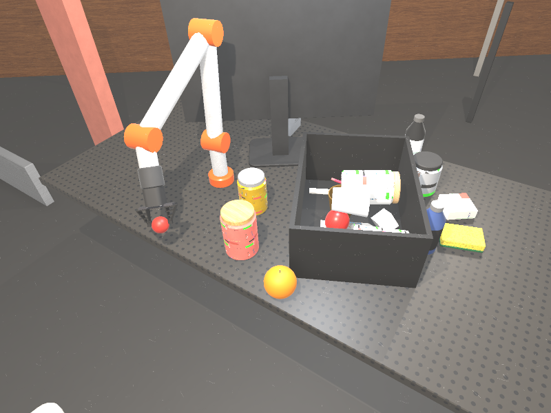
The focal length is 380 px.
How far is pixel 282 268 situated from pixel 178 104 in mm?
1055

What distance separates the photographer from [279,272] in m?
0.857

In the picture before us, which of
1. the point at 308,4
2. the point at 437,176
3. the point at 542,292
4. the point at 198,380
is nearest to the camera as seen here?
the point at 542,292

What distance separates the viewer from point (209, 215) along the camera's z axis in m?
1.112

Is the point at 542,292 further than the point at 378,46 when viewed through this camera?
No

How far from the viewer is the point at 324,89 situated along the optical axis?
1.183 meters

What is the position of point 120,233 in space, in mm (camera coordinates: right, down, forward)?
(-878, 154, 2151)

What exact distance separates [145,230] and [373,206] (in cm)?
65.8

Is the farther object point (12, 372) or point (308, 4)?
point (12, 372)

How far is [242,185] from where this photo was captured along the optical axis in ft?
3.392

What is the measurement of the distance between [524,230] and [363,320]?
1.783ft

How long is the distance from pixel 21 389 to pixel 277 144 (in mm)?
1407

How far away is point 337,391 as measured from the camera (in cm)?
147.3

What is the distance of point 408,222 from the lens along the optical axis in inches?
38.29

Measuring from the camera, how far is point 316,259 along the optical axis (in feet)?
2.883

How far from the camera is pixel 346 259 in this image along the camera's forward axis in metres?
0.863

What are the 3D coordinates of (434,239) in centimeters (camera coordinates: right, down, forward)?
(39.3, 8.2, 93.9)
